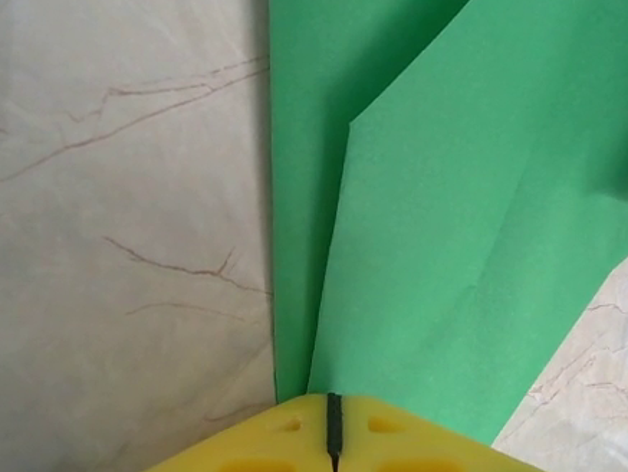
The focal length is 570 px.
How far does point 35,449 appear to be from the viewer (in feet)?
0.23

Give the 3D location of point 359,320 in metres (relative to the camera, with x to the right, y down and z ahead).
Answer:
(0.008, 0.014, 0.094)

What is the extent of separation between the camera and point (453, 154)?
96 millimetres

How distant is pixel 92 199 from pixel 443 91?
5.7 cm

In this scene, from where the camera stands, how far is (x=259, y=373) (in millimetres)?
87

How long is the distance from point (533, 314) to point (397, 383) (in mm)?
42

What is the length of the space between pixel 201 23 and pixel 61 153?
2.3 cm

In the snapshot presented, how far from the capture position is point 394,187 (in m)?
0.09

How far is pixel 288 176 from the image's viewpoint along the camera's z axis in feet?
0.26

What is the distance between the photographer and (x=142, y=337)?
0.241 ft

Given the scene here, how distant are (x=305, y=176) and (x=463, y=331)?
5.1 centimetres

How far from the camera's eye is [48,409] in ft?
0.22

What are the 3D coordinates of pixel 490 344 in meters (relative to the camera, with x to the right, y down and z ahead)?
(0.037, 0.023, 0.119)

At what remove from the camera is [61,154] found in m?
0.06

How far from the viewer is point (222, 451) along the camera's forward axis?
2.88 inches

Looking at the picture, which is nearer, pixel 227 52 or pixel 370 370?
pixel 227 52

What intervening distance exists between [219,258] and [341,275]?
2.1 centimetres

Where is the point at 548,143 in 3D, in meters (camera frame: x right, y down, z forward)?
(0.048, -0.019, 0.113)

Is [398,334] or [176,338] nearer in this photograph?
[176,338]

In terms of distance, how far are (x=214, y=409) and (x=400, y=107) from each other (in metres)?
0.05
